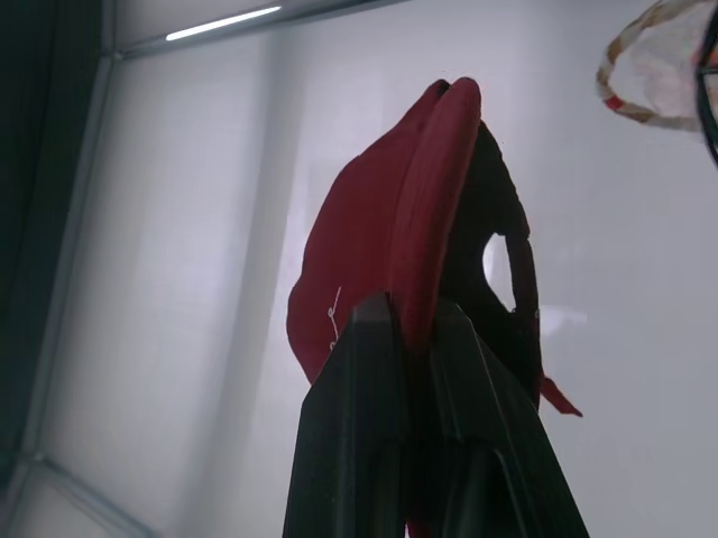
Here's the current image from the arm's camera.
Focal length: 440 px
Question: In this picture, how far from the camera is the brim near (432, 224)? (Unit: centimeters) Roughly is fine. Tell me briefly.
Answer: 8 centimetres, roughly.

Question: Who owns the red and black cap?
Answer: Can't tell from the photo.

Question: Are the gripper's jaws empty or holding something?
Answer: They are holding a piece of red and black fabric headwear.

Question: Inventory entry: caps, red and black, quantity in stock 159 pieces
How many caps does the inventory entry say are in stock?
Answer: The entry says 159 pieces are in stock.

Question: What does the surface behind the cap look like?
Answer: It is a smooth, plain white surface with a metallic-looking frame along some edges.

